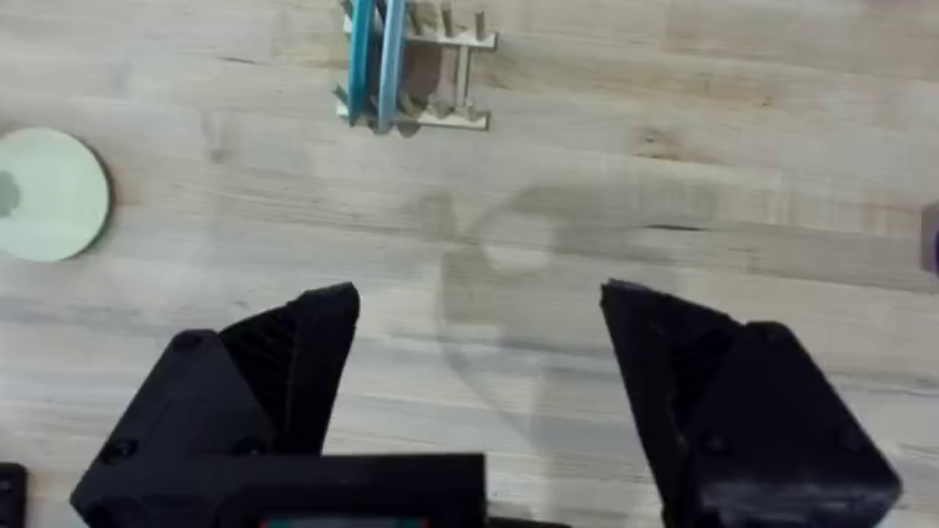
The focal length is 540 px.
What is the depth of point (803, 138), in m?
0.47
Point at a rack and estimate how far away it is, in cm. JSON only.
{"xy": [446, 66], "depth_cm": 46.3}
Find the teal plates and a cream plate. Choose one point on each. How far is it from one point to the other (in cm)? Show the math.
Teal plates: at (358, 62), depth ≈ 36.6 cm
Cream plate: at (53, 194), depth ≈ 47.0 cm
Difference in the image plane ≈ 30.1 cm
Depth difference = 47.0 − 36.6 = 10.4 cm
Straight-line distance = √(difference in the image plane² + depth difference²) = √(30.1² + 10.4²) = 31.8 cm
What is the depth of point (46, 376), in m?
0.48
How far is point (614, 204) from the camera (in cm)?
46.9
